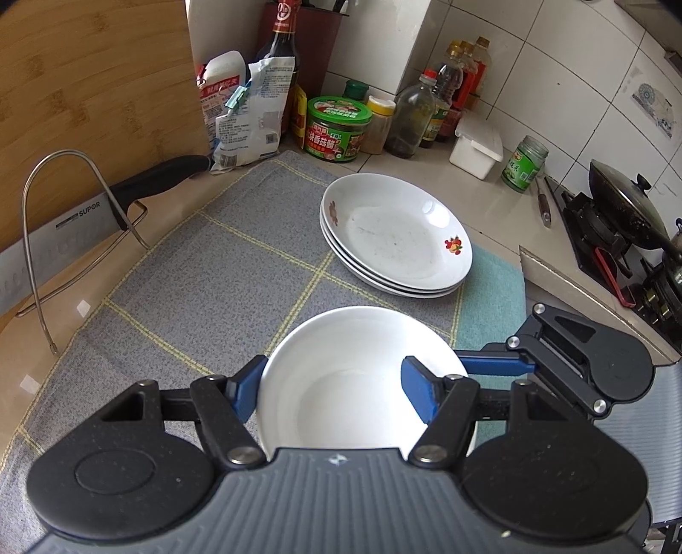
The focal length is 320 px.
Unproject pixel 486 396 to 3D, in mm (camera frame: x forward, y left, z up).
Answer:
(94, -50, -37)

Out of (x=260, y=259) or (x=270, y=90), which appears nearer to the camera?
(x=260, y=259)

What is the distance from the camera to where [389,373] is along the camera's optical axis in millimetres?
166

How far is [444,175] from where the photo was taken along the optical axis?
22.23 inches

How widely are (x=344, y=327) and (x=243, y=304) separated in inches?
6.16

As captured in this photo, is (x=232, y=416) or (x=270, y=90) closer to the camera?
(x=232, y=416)

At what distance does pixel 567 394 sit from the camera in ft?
0.40

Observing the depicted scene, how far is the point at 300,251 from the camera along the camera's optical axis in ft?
1.14

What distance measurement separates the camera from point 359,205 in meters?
0.39

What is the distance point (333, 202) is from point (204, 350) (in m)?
0.21

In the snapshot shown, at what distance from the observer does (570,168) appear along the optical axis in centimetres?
78.7

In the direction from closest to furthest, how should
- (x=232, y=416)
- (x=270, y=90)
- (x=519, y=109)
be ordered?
(x=232, y=416) < (x=270, y=90) < (x=519, y=109)

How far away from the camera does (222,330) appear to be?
266 mm

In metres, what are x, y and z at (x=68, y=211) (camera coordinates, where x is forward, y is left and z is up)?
(0.183, 0.218, 0.061)

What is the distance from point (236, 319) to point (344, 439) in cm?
16.7

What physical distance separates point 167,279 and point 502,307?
0.40 meters

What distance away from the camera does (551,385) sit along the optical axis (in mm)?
134

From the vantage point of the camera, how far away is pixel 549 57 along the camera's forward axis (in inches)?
22.90

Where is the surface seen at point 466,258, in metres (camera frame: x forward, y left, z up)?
(0.347, -0.150, 0.033)

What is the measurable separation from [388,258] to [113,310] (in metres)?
0.29

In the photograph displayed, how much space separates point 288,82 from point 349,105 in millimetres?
126

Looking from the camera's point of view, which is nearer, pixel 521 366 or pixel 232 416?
pixel 232 416

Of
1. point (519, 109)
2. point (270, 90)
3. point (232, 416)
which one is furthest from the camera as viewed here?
point (519, 109)
